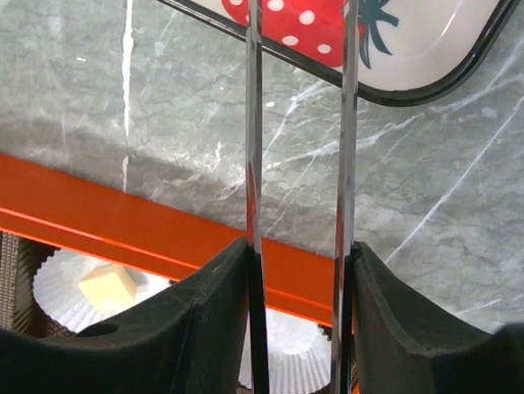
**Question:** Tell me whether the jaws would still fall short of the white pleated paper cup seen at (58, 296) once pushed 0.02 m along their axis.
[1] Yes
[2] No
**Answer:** [1]

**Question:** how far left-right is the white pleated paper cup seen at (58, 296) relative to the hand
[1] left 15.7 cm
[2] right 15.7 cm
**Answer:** [1]

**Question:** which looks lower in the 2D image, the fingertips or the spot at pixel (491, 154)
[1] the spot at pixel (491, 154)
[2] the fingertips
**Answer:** [2]

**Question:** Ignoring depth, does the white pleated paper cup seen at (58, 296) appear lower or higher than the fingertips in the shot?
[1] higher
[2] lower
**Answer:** [2]

